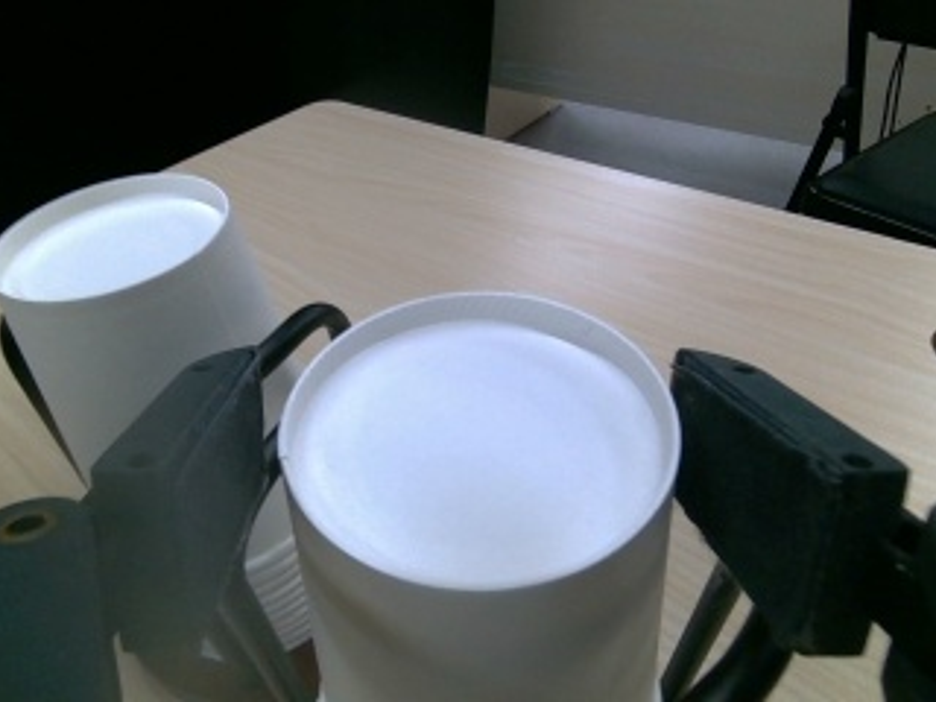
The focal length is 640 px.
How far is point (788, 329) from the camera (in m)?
0.32
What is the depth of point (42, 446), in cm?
30.7
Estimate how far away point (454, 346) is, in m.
0.10
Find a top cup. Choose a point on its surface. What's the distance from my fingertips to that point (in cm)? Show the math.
Where the fingertips would meet: pixel (458, 387), depth ≈ 11.2 cm
Top cup: pixel (481, 469), depth ≈ 8.3 cm
Ahead = object depth − fingertip depth = 8.3 − 11.2 = -2.9 cm
Right of the fingertips ≈ 0.1 cm
Down from the fingertips ≈ 0.9 cm
Distance = √(ahead² + right² + down²) = √((-2.9)² + 0.1² + 0.9²) = 3.0 cm
